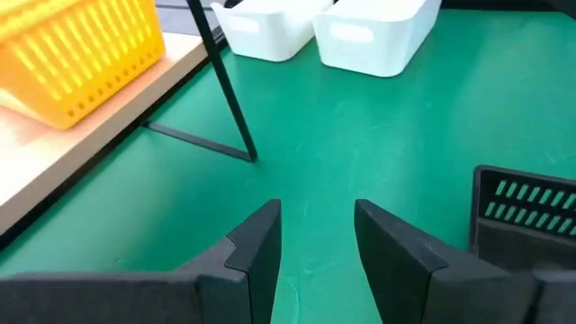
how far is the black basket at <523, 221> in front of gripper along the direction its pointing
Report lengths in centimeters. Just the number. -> 11.3
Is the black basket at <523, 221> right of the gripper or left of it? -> right
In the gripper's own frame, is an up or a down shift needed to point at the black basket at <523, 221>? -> down
